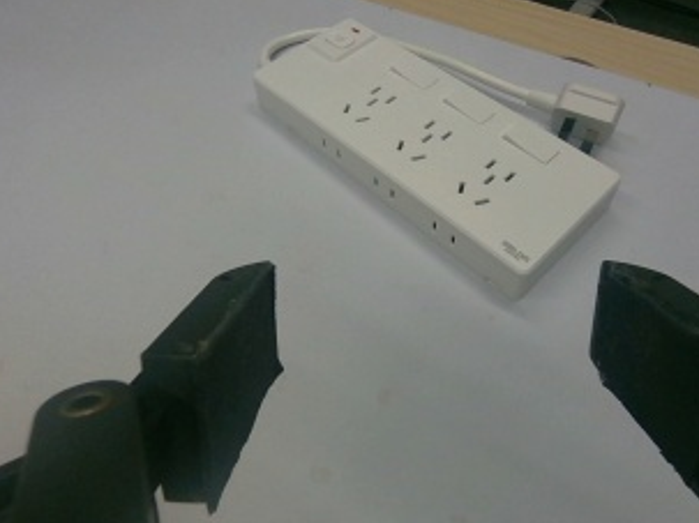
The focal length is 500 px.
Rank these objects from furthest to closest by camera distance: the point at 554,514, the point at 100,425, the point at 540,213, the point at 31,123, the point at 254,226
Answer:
1. the point at 31,123
2. the point at 254,226
3. the point at 540,213
4. the point at 554,514
5. the point at 100,425

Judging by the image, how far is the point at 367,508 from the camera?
0.656 feet

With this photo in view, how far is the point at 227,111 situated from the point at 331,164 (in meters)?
0.088

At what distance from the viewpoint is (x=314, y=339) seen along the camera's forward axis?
0.242 m

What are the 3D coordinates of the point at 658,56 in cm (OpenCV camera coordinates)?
(24.0, -16.0, 36.9)

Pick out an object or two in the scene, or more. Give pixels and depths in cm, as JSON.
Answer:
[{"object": "power strip", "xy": [432, 150], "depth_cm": 26.9}]

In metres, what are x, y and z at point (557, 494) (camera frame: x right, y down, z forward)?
(0.084, 0.094, 0.195)

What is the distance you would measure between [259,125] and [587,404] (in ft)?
0.820

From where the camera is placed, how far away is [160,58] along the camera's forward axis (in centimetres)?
37.7

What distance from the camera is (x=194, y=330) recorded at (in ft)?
0.249

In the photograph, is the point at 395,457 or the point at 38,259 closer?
the point at 395,457

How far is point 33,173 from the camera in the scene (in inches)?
12.66

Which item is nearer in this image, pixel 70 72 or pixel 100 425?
pixel 100 425

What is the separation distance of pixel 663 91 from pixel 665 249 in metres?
0.130

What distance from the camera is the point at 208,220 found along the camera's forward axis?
0.289m

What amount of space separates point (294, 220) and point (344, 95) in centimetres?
8.3

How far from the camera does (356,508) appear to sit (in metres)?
0.200

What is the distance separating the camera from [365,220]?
0.915 feet
